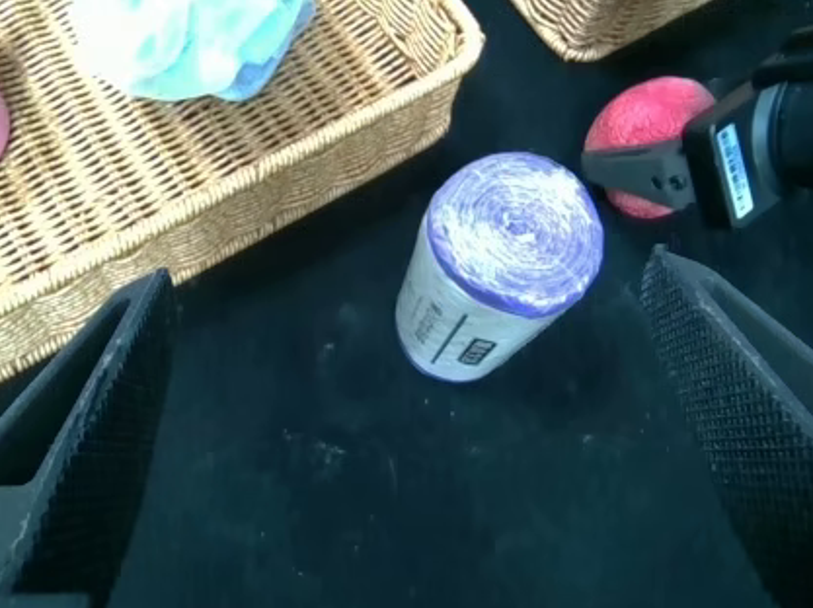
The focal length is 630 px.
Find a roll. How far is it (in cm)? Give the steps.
Location: (507, 258)
Endpoints: (434, 197), (542, 327)
Apparent size = sqrt((542 - 434)^2 + (327 - 197)^2) = 169 px
Actual size: about 6.1 cm
Depth = focal length * actual size / apparent size = 630 * 6.1 / 169 = 22.7 cm
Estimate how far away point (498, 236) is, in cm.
22.4
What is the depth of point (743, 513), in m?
0.094
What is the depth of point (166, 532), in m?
0.284
